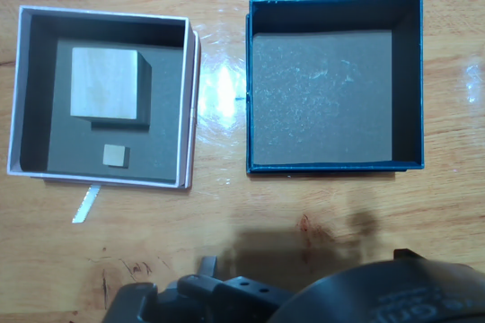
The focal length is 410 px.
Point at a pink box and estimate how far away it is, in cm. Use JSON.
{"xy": [17, 109], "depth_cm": 35.0}
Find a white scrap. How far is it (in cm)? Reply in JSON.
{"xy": [85, 205], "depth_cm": 42.5}
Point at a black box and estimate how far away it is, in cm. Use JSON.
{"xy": [411, 90], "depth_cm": 36.5}
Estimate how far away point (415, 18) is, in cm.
35.4
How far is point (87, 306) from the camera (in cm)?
42.8
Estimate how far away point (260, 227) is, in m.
0.426
